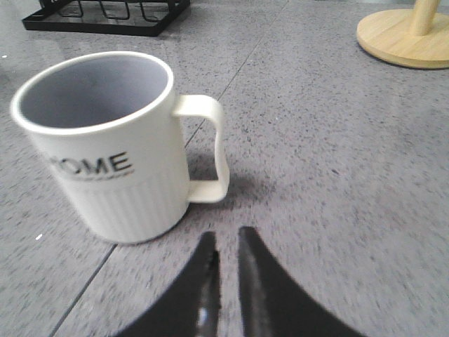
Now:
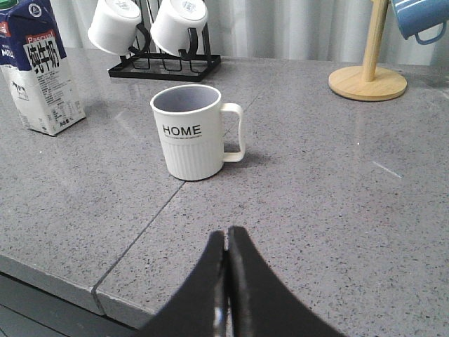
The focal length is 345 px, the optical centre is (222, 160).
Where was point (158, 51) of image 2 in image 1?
out of view
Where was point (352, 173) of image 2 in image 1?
[435, 226]
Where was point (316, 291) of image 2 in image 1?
out of view
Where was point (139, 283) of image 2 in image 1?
out of view
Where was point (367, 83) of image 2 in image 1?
[420, 37]
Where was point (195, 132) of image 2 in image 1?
[117, 167]
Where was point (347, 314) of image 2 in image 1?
out of view
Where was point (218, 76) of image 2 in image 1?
[186, 26]
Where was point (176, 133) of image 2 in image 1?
[75, 170]
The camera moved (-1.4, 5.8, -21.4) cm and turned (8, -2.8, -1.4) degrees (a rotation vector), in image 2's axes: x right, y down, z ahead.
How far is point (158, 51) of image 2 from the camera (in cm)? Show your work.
Match in image 1: out of view, so can't triangulate
Depth by eye ≈ 80.8 cm
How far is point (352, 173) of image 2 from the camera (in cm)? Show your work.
Match in image 1: (435, 226)
Lens distortion: small
Corrected for the turn = (435, 226) rotated by (-8, 2.8, 1.4) degrees = (466, 287)
Shift in x = 466 − 352 = 114 px
Pixels from centre = 466 − 222 = 244 px
Depth = (focal length × move right − pixels from centre × move ahead) / shift = (345 × (-1.4) − 244 × (-21.4)) / 114 = (-483 − (-5221.6)) / 114 = 4738.6 / 114 = 41.6 cm
